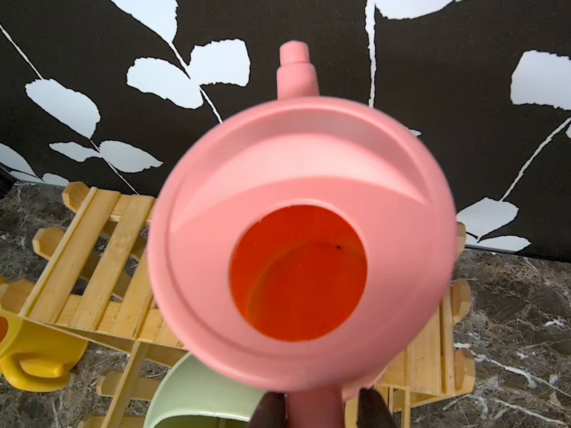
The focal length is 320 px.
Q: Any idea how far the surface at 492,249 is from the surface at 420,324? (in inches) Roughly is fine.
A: ~20 in
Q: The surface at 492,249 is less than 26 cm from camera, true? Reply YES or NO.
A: NO
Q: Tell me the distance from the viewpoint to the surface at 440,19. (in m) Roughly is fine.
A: 0.25 m.
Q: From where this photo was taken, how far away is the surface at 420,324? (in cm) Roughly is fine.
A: 7 cm from the camera.
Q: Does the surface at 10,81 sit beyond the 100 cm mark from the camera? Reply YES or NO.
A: NO
